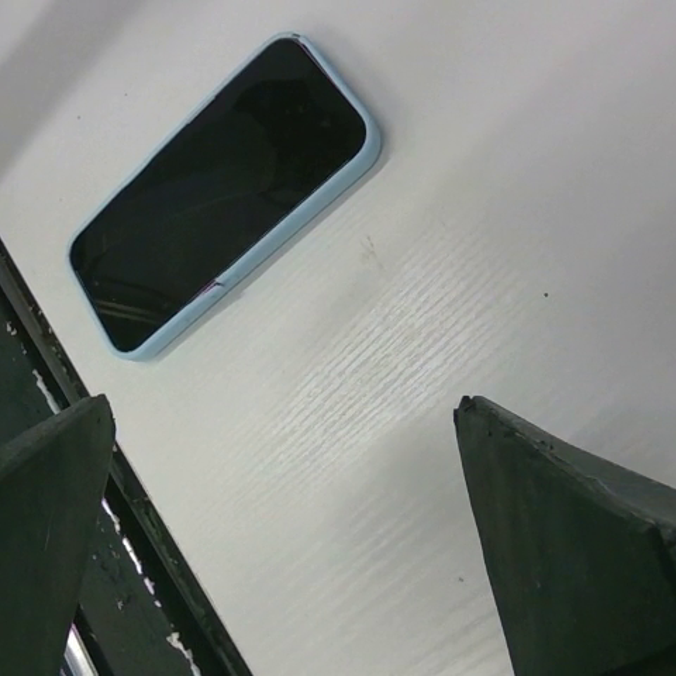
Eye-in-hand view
**Forward gap along the approach axis between gripper tips and the phone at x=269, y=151 (millimeters)? Just the number.**
138

**lateral delta fingertips to the phone
Answer in millimeters. Just the number. Positive means right.**
-7

**What lateral offset separates the light-blue case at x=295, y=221 from the gripper's fingertips (millimeters)? Just the number. Count right as positive.**
+4

**If I'm looking through this camera, how far away is the light-blue case (millimeters)? Just the number.**
247

